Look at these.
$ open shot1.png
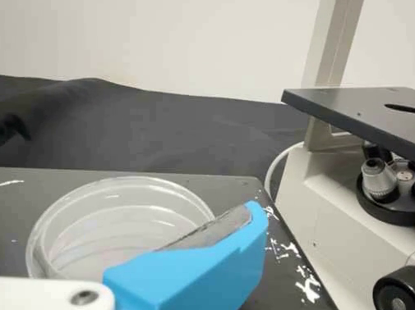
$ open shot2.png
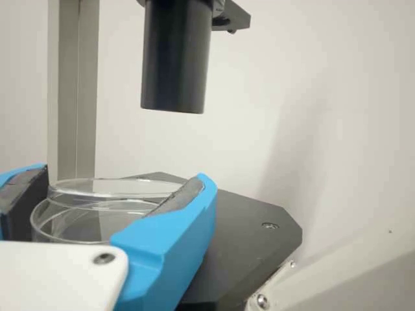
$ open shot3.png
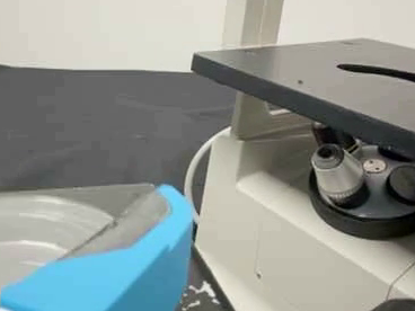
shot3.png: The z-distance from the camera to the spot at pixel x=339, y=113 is 229mm.
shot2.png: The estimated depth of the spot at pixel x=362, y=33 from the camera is 311mm.
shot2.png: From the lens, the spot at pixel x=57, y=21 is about 246mm away.
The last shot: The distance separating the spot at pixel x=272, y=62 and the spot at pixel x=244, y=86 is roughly 39mm.
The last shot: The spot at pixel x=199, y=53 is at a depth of 306mm.
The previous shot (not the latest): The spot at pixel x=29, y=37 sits 641mm from the camera.
